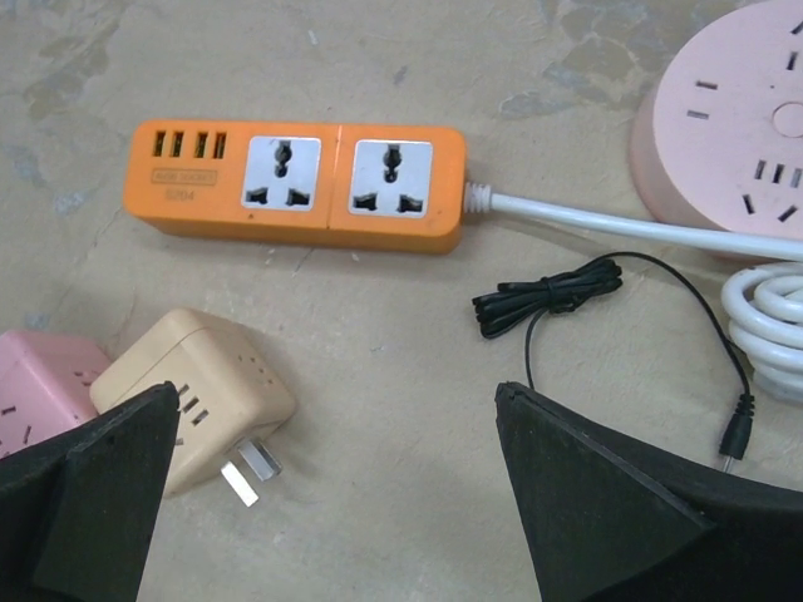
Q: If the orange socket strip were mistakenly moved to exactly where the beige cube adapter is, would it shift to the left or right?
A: left
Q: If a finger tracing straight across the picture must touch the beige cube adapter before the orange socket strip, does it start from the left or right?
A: left
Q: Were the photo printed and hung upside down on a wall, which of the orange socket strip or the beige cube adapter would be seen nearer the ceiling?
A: the beige cube adapter
